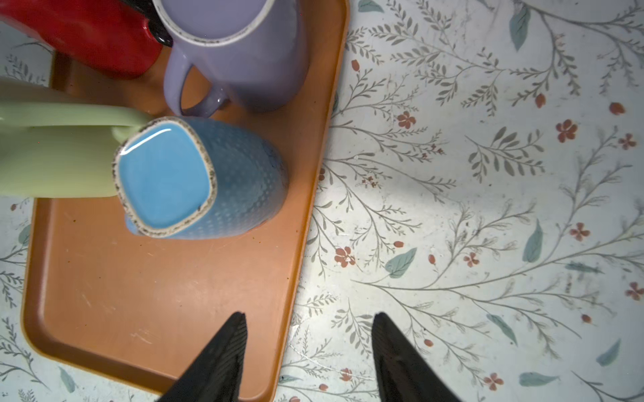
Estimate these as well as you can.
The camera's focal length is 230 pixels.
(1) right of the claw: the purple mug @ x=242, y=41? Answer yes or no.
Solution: No.
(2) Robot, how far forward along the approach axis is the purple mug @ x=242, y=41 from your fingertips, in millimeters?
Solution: ~82 mm.
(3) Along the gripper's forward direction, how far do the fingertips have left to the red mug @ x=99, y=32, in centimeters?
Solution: ~14 cm.
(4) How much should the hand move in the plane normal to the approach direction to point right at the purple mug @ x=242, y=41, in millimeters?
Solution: Left by 35 mm, up by 103 mm.
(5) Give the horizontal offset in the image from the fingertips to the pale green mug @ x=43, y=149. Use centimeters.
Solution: Left by 18 cm.
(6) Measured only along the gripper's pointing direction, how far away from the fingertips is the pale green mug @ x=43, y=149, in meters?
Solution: ~0.09 m.
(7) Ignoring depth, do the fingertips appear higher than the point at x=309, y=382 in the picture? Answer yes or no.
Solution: Yes.
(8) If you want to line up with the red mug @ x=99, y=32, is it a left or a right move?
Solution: Left.
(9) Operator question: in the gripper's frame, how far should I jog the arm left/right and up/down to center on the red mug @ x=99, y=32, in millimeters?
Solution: Left by 155 mm, up by 114 mm.
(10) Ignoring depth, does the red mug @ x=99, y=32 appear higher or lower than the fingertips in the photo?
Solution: Higher.
